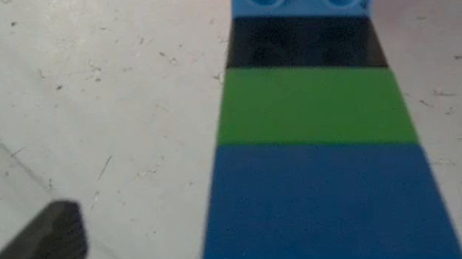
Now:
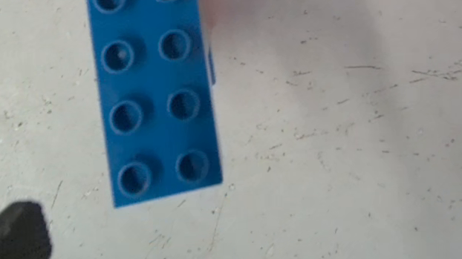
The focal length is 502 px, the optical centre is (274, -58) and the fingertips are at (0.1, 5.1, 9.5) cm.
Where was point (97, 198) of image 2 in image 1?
[154, 180]
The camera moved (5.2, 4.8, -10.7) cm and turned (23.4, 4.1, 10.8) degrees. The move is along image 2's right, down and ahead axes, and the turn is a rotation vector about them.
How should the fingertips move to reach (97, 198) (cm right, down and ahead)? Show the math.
In image 1: (154, 180)
Lens distortion: small
Corrected for the turn = (154, 180) rotated by (-23.4, -4.1, -10.8) degrees = (151, 559)
Parallax in y = 559 - 198 = 361 px
Pixels from centre = 559 - (-58) = 617 px
Depth = (focal length · move down - pixels from centre · move ahead) / parallax = (502 · 4.8 - 617 · (-10.7)) / 361 = (2409.6 - (-6601.9)) / 361 = 9011.5 / 361 = 25.0 cm
Right of the camera ≈ -8.8 cm
Down from the camera ≈ 11.9 cm
Offset = (right, down, depth) - fingertips = (-8.8, 11.9, 25.0) - (0.1, 5.1, 9.5) = (-8.9, 6.8, 15.5) cm
If I closed now, would that point be between the fingertips? no
